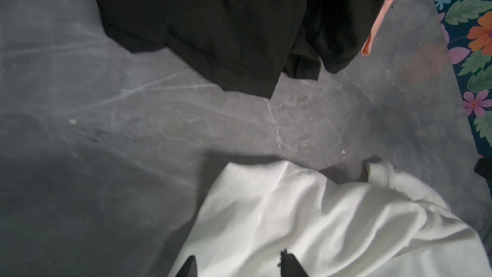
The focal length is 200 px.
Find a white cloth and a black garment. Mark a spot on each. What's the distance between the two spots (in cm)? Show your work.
White cloth: pixel (394, 260), depth ≈ 15.3 cm
Black garment: pixel (247, 28), depth ≈ 15.2 cm
Offset in the image plane ≈ 20.4 cm
Depth offset = 15.3 − 15.2 = 0.1 cm
Total distance = √(offset in the image plane² + depth offset²) = √(20.4² + 0.1²) = 20.4 cm
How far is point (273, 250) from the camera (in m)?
0.147
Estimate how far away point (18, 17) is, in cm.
11.8
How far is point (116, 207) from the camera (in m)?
0.127
